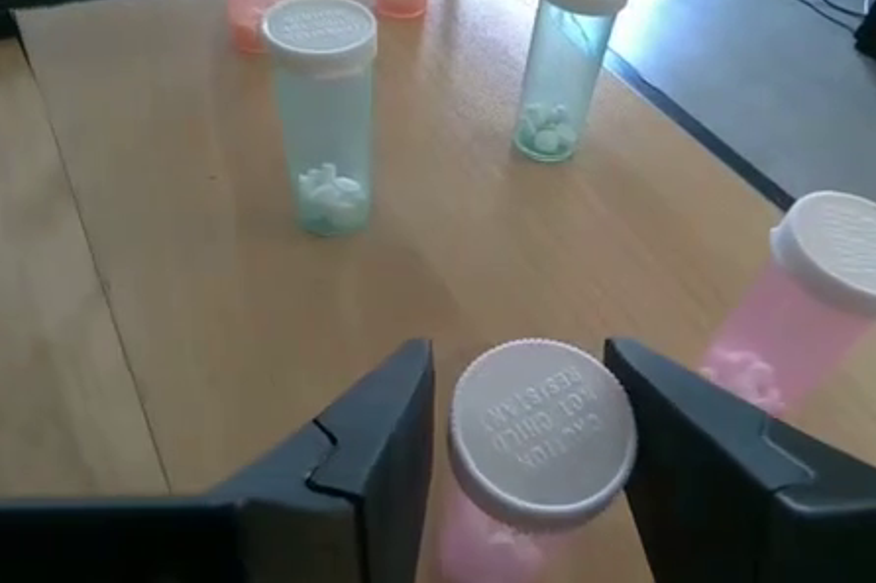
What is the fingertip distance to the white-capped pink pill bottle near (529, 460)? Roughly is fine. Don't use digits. Three centimetres
